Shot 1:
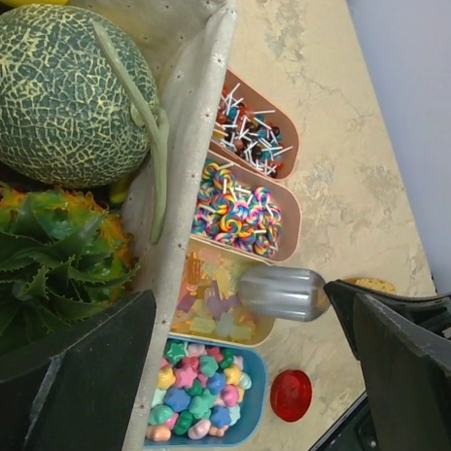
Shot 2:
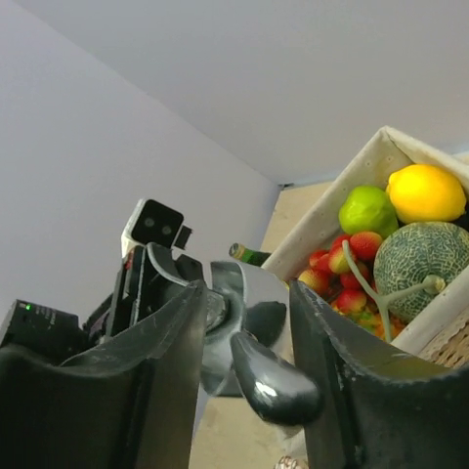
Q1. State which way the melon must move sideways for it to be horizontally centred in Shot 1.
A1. right

